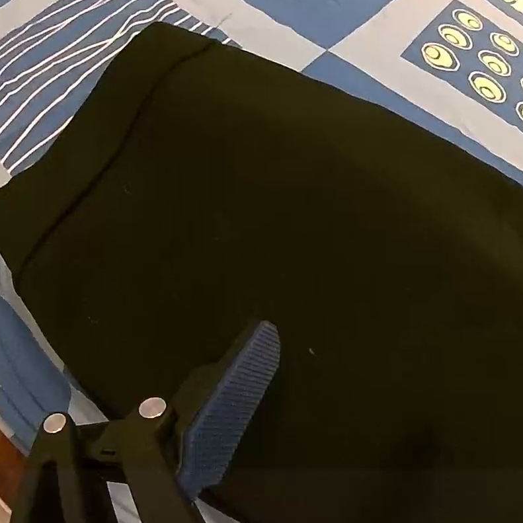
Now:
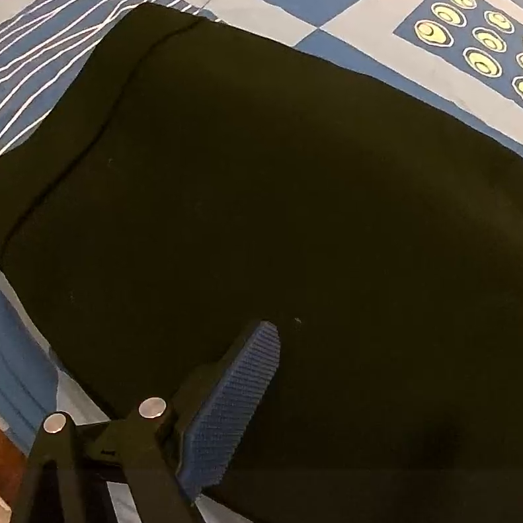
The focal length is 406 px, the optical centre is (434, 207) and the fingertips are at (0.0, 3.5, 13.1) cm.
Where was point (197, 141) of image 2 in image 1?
[210, 170]
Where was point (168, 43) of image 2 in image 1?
[180, 70]
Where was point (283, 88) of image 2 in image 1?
[294, 117]
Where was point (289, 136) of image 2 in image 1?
[300, 167]
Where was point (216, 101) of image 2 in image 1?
[228, 130]
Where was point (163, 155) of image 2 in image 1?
[176, 182]
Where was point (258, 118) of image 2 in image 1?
[270, 149]
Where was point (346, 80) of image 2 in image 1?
[354, 108]
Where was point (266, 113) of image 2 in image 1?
[278, 143]
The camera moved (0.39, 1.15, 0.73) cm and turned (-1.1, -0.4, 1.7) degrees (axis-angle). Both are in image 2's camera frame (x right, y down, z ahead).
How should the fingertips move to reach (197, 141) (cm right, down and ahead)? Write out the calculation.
Same point in image 1: (210, 170)
Lens distortion: too large to triangulate
Estimated depth ~ 14.3 cm
Right of the camera ~ -9.7 cm
Down from the camera ~ -2.7 cm
Offset = (right, down, depth) - fingertips = (-9.7, -2.7, 14.3) - (0.0, 3.5, 13.1) = (-9.7, -6.2, 1.2) cm
If I closed now, would that point be between the fingertips? no
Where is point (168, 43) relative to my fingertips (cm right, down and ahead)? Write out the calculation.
Same point in image 1: (180, 70)
Lens distortion: too large to triangulate
Estimated depth ~ 15.1 cm
Right of the camera ~ -12.7 cm
Down from the camera ~ -7.8 cm
Offset = (right, down, depth) - fingertips = (-12.7, -7.8, 15.1) - (0.0, 3.5, 13.1) = (-12.7, -11.3, 2.0) cm
If I closed now, would that point be between the fingertips? no
